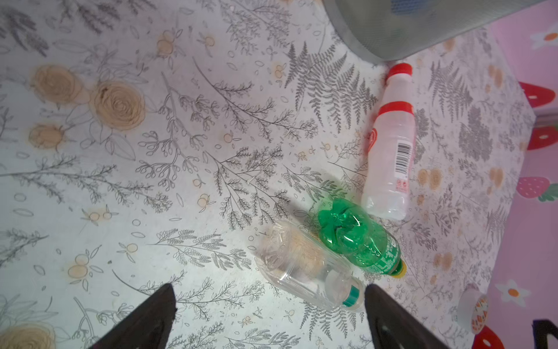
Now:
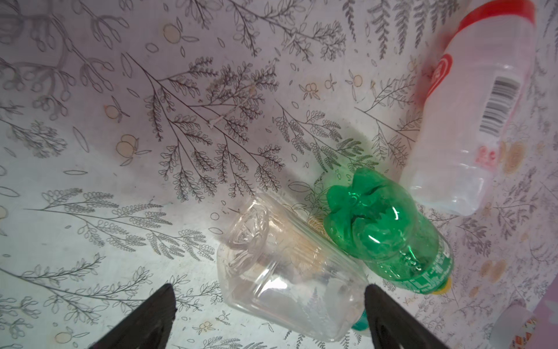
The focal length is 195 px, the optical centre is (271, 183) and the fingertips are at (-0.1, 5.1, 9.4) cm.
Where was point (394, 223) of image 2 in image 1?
[358, 228]
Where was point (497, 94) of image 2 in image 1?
[400, 152]
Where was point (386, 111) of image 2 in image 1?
[346, 161]
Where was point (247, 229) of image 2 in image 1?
[274, 243]
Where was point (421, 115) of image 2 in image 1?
[367, 161]
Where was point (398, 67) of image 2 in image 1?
[349, 136]
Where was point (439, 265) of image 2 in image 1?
[390, 252]
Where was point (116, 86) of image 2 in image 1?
[199, 168]
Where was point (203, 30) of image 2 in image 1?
[243, 134]
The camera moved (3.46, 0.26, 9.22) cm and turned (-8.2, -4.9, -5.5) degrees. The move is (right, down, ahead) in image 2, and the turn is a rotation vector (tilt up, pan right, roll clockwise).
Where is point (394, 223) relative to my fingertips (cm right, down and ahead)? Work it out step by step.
Same point in image 1: (358, 228)
Lens distortion: small
Corrected for the turn = (358, 228) rotated by (8.2, 4.9, 5.5) degrees = (373, 210)
Parallax in x = 373 − 394 = -21 px
Pixels from centre = 373 − 271 = 102 px
Depth = (focal length × move right − pixels from centre × move ahead) ÷ parallax = (195 × 3.46 − 102 × 9.22) ÷ (-21) = (674.7 − 940.44) ÷ (-21) = -265.74 ÷ (-21) = 12.7 cm
Right of the camera ≈ 8.1 cm
Down from the camera ≈ 2.4 cm
From the fingertips = (right, down, depth) − fingertips = (8.1, 2.4, 12.7) − (-0.1, 5.1, 9.4) = (8.2, -2.7, 3.3) cm
Is that point where the fingertips would close? no
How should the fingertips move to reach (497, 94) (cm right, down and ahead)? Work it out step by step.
Same point in image 1: (400, 152)
Lens distortion: small
Corrected for the turn = (400, 152) rotated by (8.2, 4.9, 5.5) degrees = (434, 134)
Parallax in x = 434 − 497 = -63 px
Pixels from centre = 434 − 271 = 163 px
Depth = (focal length × move right − pixels from centre × move ahead) ÷ parallax = (195 × 3.46 − 163 × 9.22) ÷ (-63) = (674.7 − 1502.86) ÷ (-63) = -828.16 ÷ (-63) = 13.1 cm
Right of the camera ≈ 15.2 cm
Down from the camera ≈ -5.6 cm
From the fingertips = (right, down, depth) − fingertips = (15.2, -5.6, 13.1) − (-0.1, 5.1, 9.4) = (15.3, -10.7, 3.7) cm
Is that point where the fingertips would close? no
